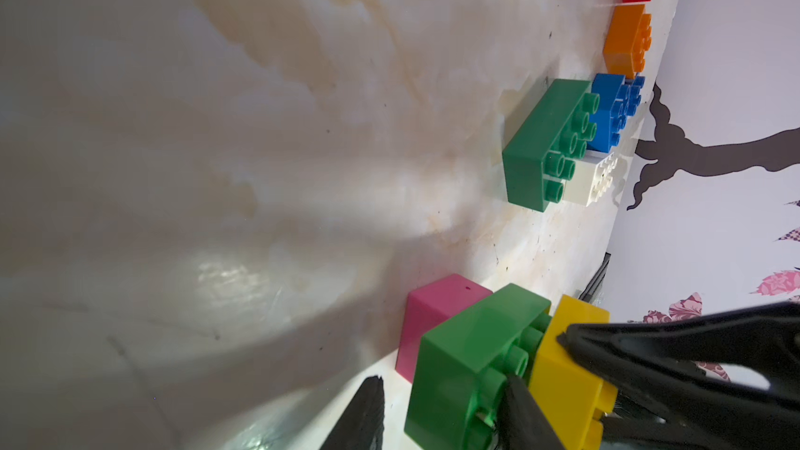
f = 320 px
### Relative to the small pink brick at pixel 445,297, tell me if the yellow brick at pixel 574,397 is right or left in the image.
right

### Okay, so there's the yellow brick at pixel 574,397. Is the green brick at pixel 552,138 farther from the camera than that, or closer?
farther

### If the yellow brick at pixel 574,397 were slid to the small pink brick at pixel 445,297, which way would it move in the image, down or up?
up

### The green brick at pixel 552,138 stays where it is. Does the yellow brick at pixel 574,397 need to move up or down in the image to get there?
up

